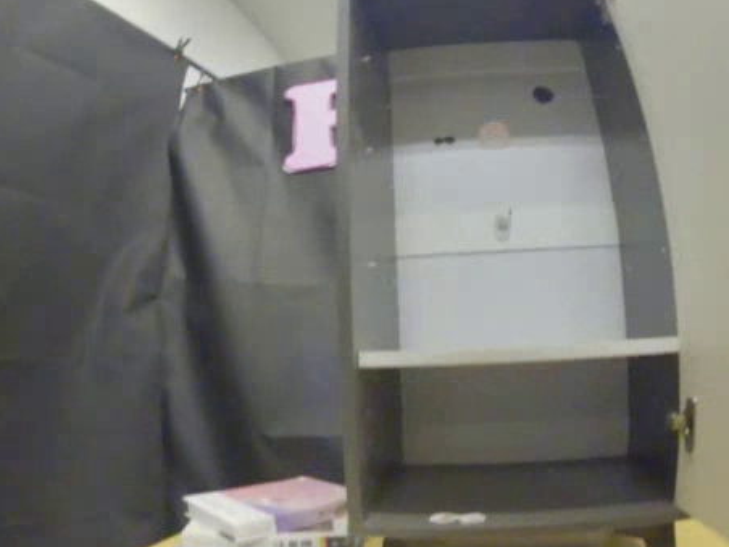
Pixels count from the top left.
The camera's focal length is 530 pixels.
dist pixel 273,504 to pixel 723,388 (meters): 0.649
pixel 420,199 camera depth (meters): 0.889
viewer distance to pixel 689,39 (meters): 0.397
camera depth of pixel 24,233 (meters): 0.973
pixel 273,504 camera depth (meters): 0.718
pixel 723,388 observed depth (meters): 0.382
